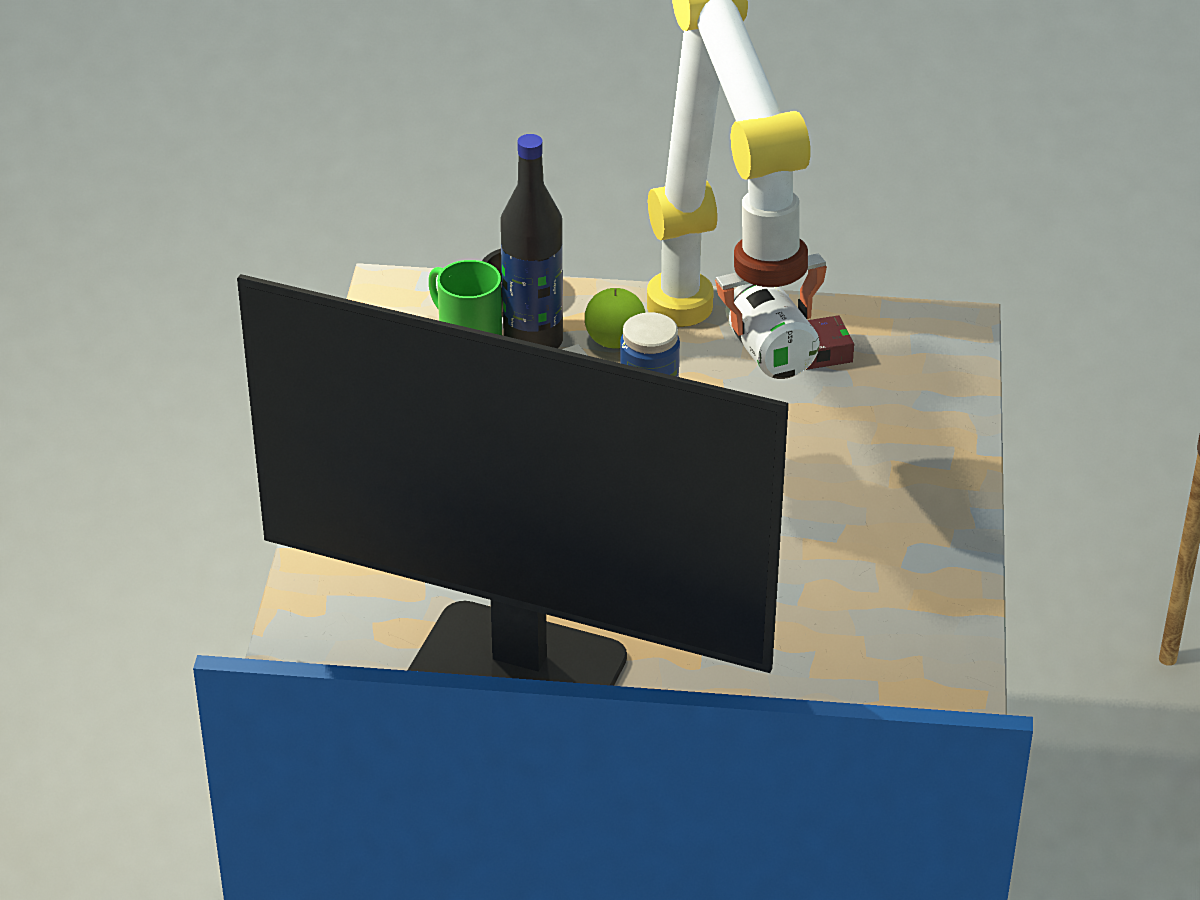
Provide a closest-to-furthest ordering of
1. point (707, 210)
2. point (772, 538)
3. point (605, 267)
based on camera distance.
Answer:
point (772, 538) → point (707, 210) → point (605, 267)

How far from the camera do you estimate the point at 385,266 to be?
360.5 cm

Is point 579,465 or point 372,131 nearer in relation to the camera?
point 579,465

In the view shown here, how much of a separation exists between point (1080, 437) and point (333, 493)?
81.47 inches

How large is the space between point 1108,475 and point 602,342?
1.460m

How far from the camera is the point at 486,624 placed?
3079 mm

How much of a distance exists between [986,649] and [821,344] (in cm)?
53.3

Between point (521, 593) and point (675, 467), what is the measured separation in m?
0.286

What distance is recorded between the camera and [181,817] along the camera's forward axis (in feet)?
13.223

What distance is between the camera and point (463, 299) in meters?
3.390

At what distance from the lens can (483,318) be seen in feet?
11.204

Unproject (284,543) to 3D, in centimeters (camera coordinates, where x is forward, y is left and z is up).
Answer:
(302.6, 34.8, -10.3)

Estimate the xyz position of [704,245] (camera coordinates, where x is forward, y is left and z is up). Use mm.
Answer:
(5111, -195, 381)

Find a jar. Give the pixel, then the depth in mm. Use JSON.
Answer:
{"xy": [775, 331], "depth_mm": 3118}

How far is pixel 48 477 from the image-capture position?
4.607 metres

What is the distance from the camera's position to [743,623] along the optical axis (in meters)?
2.847

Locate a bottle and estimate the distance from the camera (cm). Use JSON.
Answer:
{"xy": [532, 254], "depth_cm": 335.7}

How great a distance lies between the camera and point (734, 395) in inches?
104.64

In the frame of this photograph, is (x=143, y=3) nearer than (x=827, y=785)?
No
